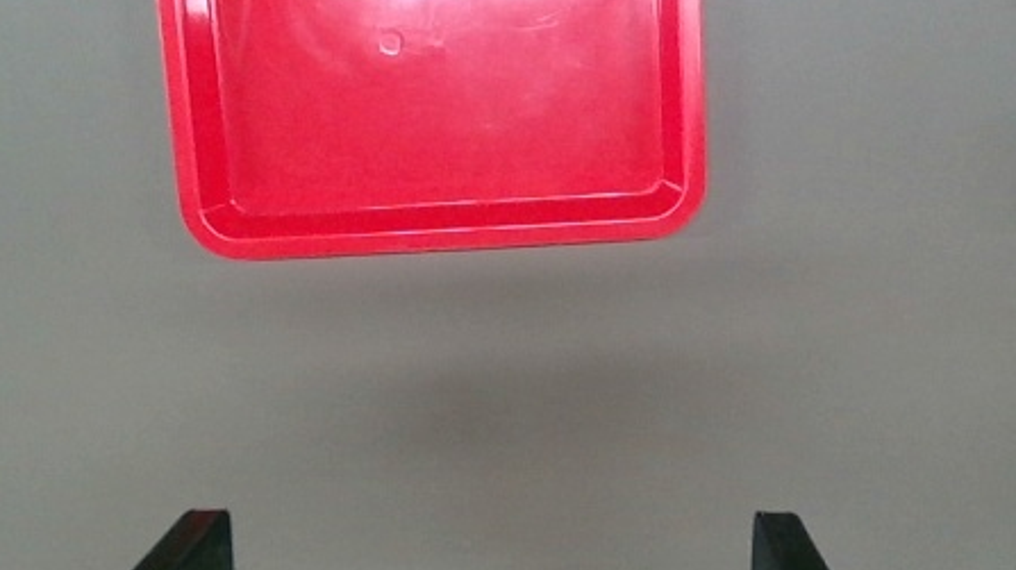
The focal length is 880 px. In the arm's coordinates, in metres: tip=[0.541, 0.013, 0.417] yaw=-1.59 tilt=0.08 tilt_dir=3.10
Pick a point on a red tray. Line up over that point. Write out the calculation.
Red tray: pixel (430, 30)
Spot straight below the gripper: (535, 187)
Error right in the image: about -0.065 m
Error up in the image: about 0.103 m
Image right, in the arm's axes = (cos(yaw), sin(yaw)) = (cos(-1.59), sin(-1.59)) = (-0.019, -1.000)
Image up, in the arm's axes = (-sin(yaw), cos(yaw)) = (1.000, -0.019)
Move = error right * image right + error up * image up = -0.065 * (-0.019, -1.000) + 0.103 * (1.000, -0.019) = (0.104, 0.063) m
Target = tip + move = (0.541, 0.013) + (0.104, 0.063) = (0.645, 0.076) m
Length of the move = sqrt(0.104^2 + 0.063^2) = 0.122 m
Lined up to begin with (within 0.02 m)? 0.122 >= 0.02, so no
